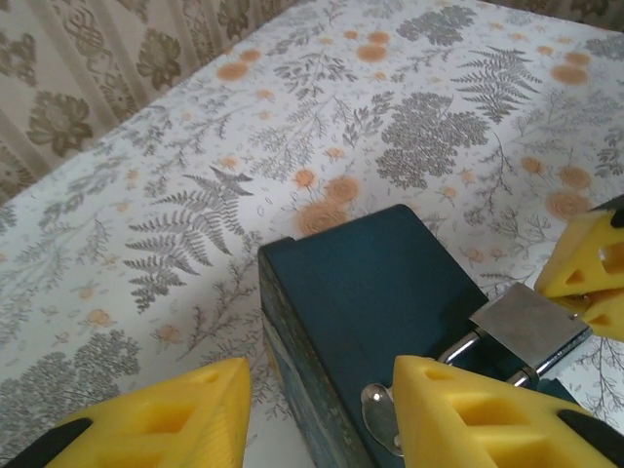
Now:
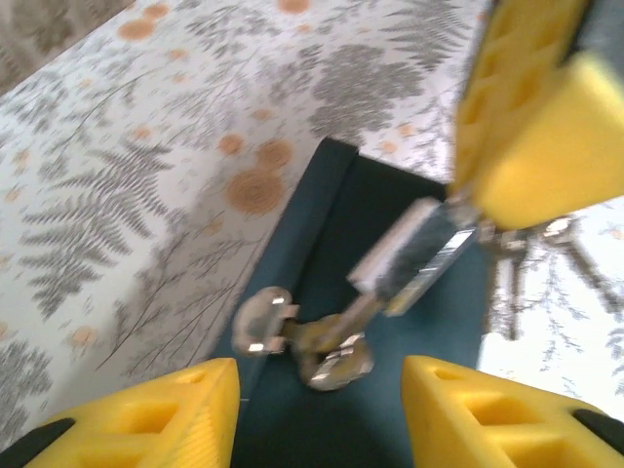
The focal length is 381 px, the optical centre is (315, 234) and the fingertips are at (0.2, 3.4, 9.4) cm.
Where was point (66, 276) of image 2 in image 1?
[158, 279]
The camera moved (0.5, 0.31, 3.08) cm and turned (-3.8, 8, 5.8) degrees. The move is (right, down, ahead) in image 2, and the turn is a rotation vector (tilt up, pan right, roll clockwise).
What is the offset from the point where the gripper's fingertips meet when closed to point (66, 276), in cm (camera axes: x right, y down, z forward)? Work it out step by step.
Match in image 1: (158, 279)
Lens distortion: small
With the camera's turn undone = (158, 279) rotated by (3.8, -8, -5.8) degrees = (98, 275)
Parallax in x = 98 - 66 = 32 px
Pixels from centre = 98 - 315 = -217 px
Depth = (focal length * move right - pixels from centre * move ahead) / parallax = (381 * 0.5 - (-217) * 3.08) / 32 = (190.5 - (-668.36)) / 32 = 858.86 / 32 = 26.8 cm
Right of the camera: about -17.7 cm
Down from the camera: about 3.0 cm
Offset = (right, down, depth) - fingertips = (-17.7, 3.0, 26.8) - (0.2, 3.4, 9.4) = (-17.9, -0.4, 17.4) cm
Would closing now pinch that exact spot? no
